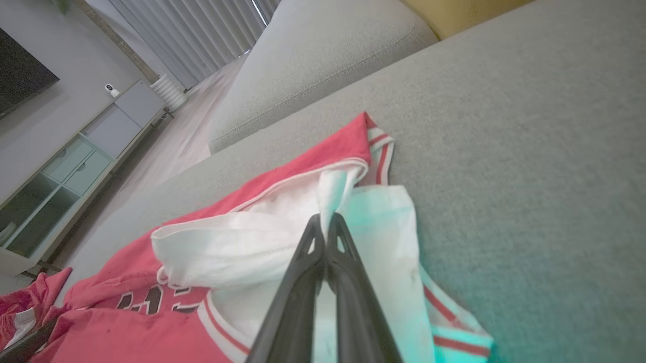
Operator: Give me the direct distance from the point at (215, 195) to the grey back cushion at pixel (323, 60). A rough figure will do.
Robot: Around 37 cm, point to point.
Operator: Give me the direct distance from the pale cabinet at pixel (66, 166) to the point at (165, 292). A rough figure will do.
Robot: Around 237 cm, point to point.
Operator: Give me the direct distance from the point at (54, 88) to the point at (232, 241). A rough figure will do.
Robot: Around 317 cm, point to point.
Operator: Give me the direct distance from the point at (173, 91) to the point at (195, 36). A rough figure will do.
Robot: Around 83 cm, point to point.
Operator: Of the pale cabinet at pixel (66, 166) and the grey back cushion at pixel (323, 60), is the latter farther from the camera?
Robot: No
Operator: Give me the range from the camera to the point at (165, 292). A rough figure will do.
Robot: The depth is 20 cm.
